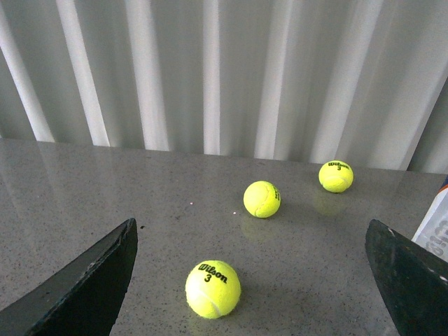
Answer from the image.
Q1. Say whether the Wilson ball located at (213, 288) is less than 40 centimeters from the pincer tips. Format: JSON
A1. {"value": true}

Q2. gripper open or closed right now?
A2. The gripper is open.

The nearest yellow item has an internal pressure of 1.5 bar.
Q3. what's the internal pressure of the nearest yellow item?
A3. Its internal pressure is 1.5 bar.

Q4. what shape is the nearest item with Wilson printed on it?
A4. round, a sphere

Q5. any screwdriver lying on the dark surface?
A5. No, there's no screwdriver on the surface.

